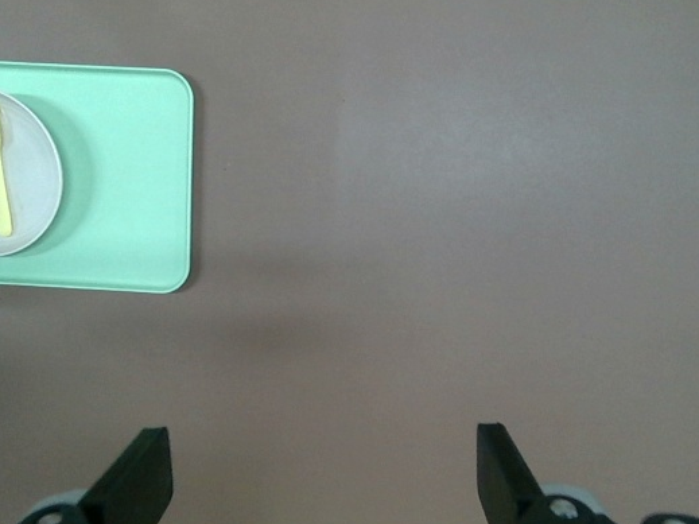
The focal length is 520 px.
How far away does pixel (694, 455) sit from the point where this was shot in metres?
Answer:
Approx. 0.651 m.
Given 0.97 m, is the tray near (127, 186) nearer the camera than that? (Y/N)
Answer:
Y.
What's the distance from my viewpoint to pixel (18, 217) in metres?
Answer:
Approx. 0.640 m.
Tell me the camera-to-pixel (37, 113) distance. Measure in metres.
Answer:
Approx. 0.623 m.
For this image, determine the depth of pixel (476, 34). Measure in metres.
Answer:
Approx. 0.589 m.
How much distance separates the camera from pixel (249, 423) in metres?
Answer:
Approx. 0.670 m.
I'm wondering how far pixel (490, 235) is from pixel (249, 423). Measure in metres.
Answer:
Approx. 0.382 m.
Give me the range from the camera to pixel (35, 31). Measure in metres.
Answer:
Approx. 0.611 m.
